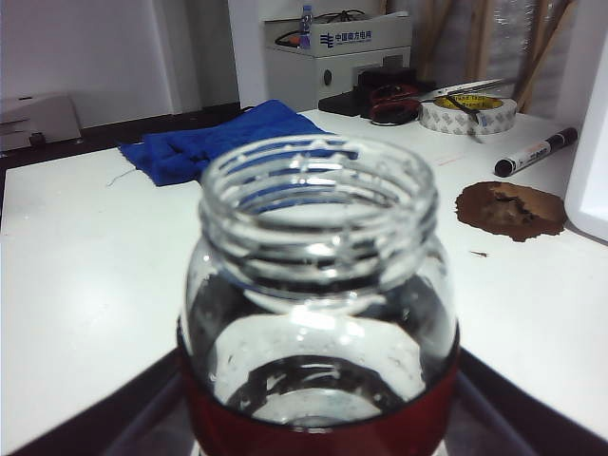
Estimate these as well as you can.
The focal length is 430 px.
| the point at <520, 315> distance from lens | 24 cm |
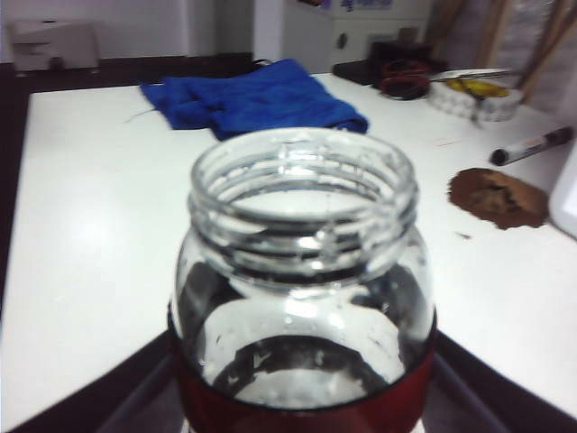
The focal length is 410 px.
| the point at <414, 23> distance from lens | 198 cm |
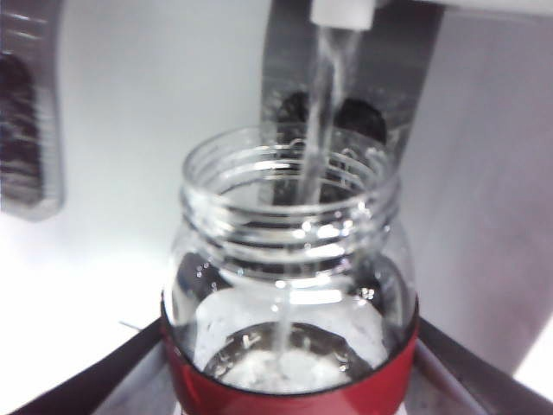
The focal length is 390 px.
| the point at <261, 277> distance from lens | 8 cm |
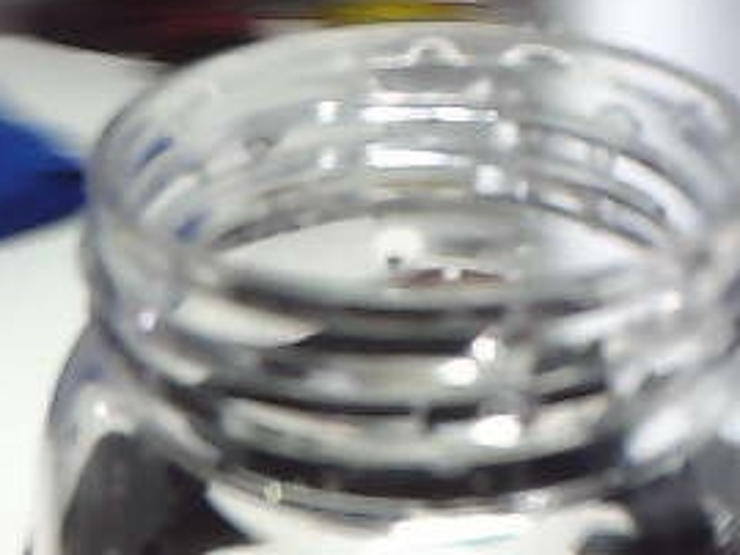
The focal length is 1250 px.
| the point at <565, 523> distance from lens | 8 cm |
